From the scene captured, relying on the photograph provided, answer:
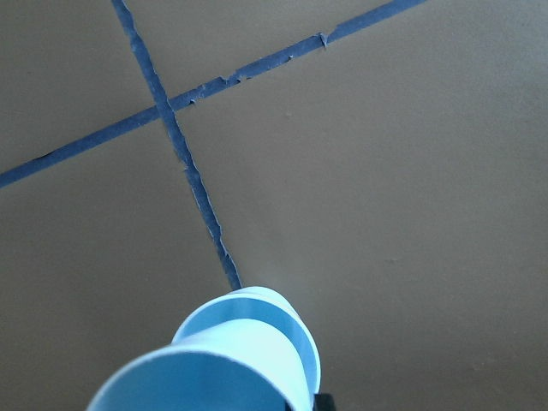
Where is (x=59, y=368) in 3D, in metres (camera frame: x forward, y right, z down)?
(0.286, -0.156, 0.119)

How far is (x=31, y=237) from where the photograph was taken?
0.290 metres

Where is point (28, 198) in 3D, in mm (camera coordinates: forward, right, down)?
(290, -181, -4)

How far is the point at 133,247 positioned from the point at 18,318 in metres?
0.099

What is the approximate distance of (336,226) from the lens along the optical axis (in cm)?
28.1

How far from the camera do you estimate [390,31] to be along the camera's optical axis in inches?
11.12

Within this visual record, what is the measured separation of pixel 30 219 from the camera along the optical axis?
0.290 metres

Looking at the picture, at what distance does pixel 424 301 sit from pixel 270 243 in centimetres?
11.5

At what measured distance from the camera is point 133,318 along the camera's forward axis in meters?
0.285

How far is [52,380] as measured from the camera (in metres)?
0.286

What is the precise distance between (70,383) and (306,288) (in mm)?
183

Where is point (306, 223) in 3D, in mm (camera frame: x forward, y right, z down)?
(281, 22, 14)

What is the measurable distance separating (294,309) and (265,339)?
96 mm

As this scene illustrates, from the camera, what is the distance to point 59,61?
292mm

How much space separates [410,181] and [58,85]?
0.265 meters

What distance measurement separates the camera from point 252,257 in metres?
0.282

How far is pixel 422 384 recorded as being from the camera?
27.5 cm
